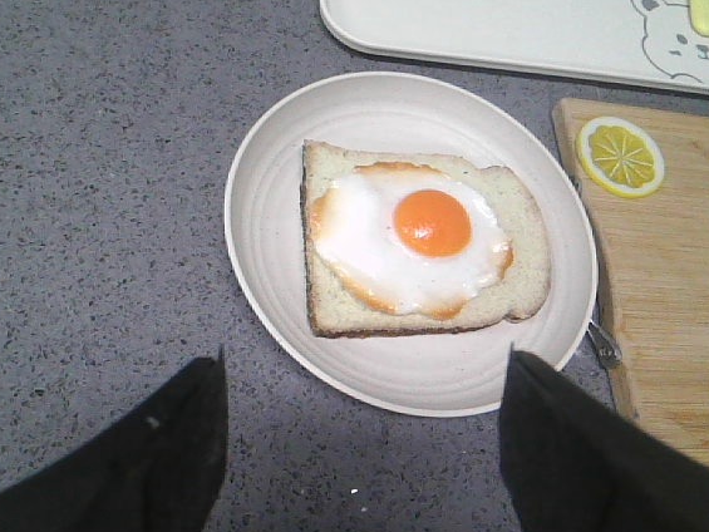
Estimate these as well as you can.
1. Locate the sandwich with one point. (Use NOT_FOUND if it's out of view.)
[418, 240]
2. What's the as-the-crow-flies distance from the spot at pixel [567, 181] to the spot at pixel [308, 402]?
approx 19.2 cm
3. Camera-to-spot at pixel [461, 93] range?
36.3 cm, roughly.
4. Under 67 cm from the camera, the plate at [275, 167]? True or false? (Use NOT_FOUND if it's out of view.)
True.
